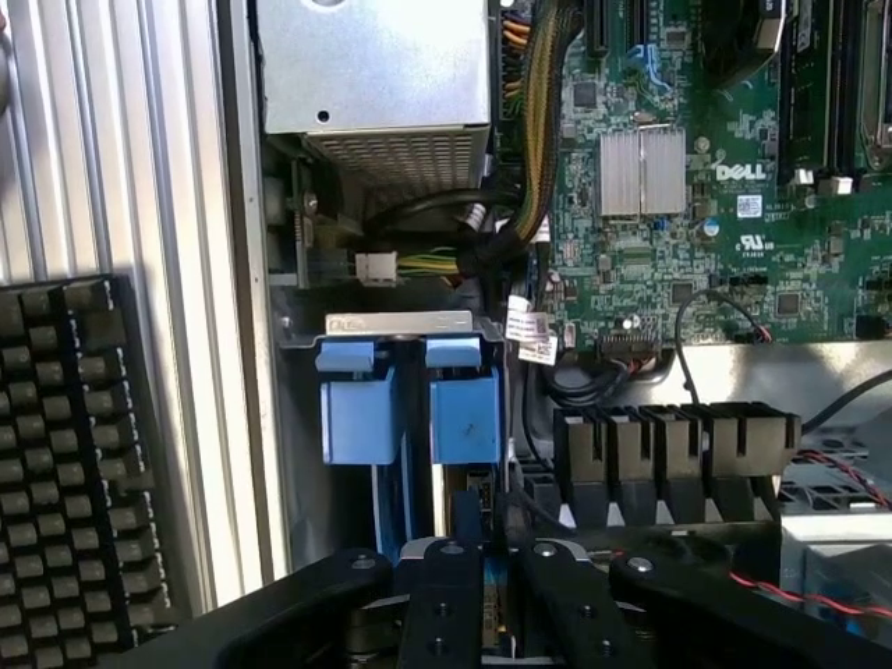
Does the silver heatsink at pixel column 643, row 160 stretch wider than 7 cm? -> No.
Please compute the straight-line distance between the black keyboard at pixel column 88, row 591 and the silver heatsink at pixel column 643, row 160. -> Approx. 40 cm.
